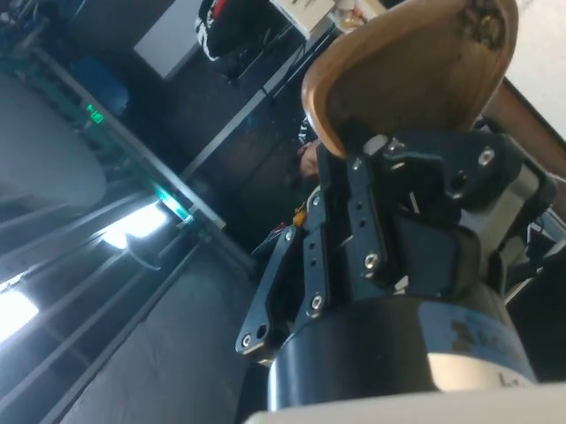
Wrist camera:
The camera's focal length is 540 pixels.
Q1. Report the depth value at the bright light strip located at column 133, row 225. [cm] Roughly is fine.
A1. 356

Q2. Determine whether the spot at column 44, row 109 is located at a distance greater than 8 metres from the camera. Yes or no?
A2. No

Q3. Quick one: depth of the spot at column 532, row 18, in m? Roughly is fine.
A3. 0.51

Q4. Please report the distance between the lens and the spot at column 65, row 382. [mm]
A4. 2343

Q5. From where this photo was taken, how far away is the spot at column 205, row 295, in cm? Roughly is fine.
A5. 366

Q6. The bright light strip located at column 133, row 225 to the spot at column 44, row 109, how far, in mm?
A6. 910

